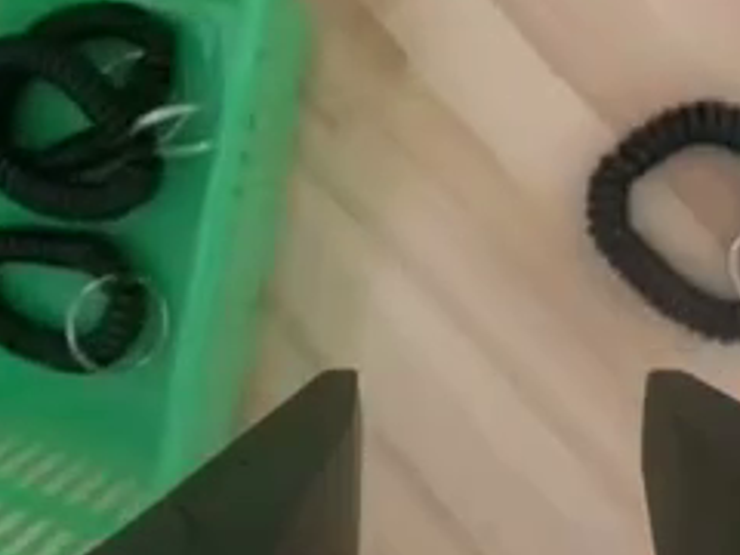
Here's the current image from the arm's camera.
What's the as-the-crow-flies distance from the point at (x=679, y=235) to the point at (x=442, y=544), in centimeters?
about 9.5 cm
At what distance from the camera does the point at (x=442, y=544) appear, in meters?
about 0.247 m
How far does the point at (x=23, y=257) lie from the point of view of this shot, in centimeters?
about 25.8 cm
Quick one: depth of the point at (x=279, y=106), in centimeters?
about 21.6 cm
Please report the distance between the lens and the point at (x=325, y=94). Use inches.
about 9.4 in
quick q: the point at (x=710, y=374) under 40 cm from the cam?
yes
